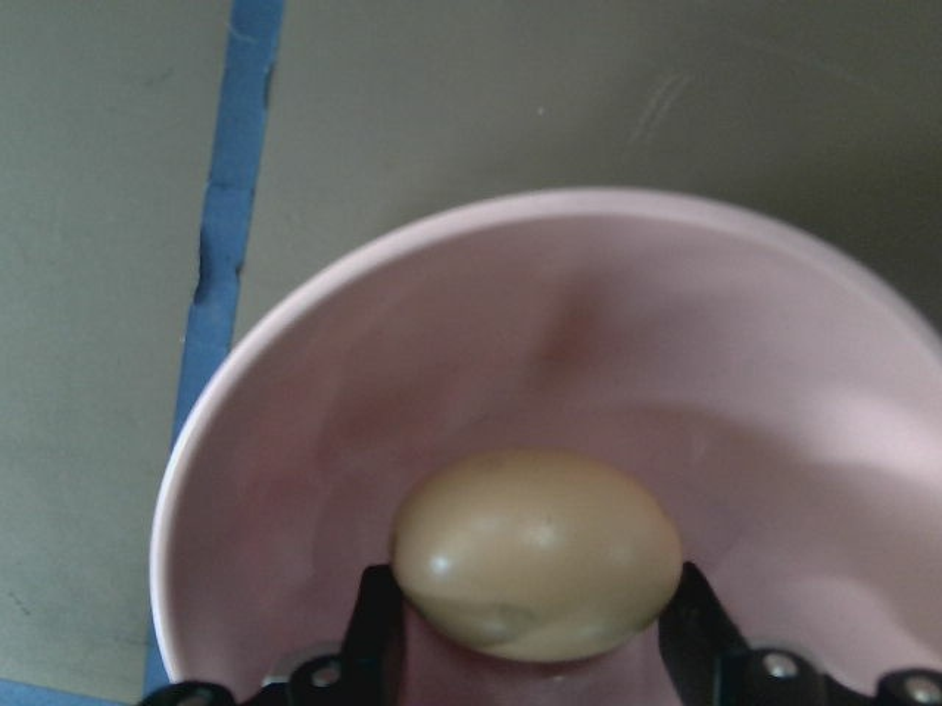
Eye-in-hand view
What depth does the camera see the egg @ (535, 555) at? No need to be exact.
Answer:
12 centimeters.
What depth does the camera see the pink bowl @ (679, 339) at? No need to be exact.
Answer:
13 centimeters.
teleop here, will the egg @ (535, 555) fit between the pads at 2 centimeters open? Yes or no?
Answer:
No.
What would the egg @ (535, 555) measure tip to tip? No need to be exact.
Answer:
6 centimeters.
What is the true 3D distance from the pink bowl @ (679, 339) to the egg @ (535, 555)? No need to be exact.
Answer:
5 centimeters.
